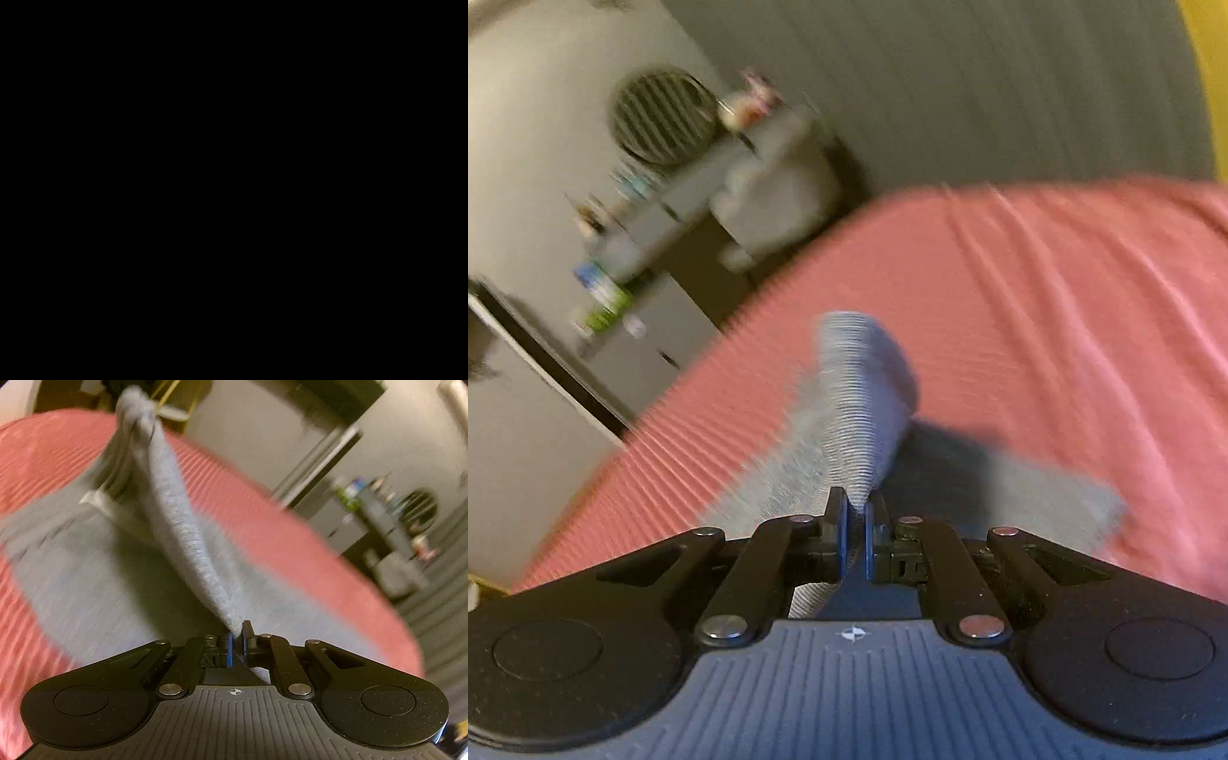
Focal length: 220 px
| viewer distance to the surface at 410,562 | 4.7 feet |
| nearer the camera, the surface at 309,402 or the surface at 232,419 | the surface at 309,402 |
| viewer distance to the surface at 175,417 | 4.3 feet |
